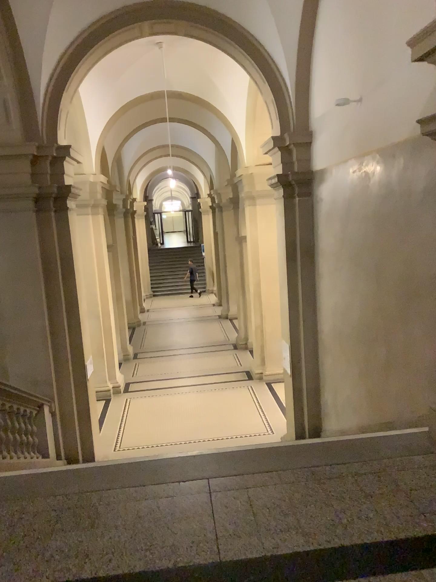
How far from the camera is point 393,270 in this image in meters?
4.11

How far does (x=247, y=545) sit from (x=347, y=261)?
11.0 feet

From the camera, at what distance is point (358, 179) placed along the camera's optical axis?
15.2 feet

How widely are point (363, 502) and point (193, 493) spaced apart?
2.93ft

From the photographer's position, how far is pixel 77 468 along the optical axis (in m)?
2.96

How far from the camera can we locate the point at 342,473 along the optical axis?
2.75m

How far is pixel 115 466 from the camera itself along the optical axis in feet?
9.79

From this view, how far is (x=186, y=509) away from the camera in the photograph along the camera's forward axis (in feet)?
8.19

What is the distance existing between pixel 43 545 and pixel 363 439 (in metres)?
1.95

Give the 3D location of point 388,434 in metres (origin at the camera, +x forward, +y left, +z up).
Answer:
(3.17, -1.11, -0.95)

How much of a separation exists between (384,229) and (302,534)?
2.77 metres

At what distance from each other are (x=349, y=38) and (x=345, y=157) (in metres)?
1.03

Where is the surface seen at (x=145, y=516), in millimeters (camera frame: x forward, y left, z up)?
(2459, 374, -1151)

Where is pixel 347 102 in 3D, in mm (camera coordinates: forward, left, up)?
(4492, -1193, 1734)

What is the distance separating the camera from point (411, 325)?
13.1 feet

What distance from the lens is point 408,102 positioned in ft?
11.9

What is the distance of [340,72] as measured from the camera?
452 cm
